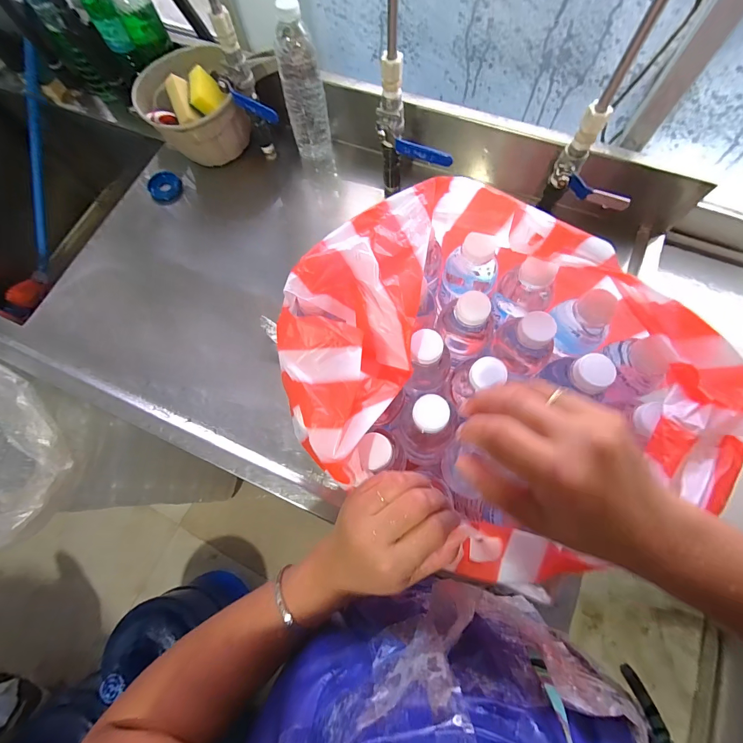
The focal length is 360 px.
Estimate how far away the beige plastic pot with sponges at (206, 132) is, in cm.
61.7
